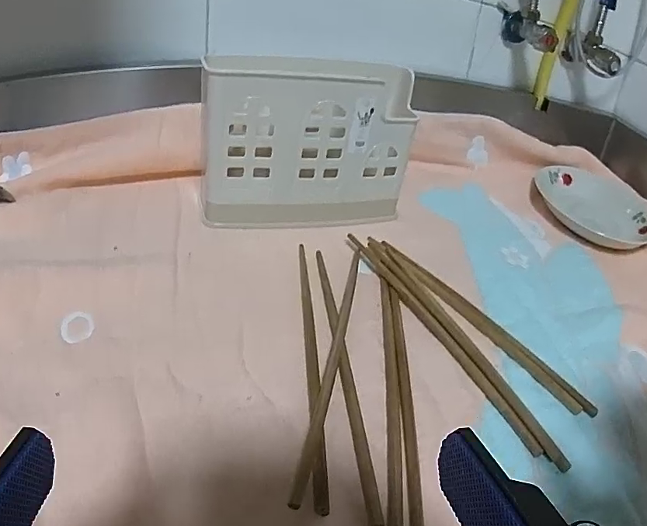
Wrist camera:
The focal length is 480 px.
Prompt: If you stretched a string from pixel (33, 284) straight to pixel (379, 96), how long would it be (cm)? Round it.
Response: 31

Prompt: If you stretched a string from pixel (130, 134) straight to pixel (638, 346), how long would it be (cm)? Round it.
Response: 54

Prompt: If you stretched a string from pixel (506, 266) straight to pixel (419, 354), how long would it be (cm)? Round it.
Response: 17

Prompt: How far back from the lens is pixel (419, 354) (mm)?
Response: 328

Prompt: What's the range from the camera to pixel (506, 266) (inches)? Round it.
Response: 18

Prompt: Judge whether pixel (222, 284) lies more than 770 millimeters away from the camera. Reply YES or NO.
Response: NO

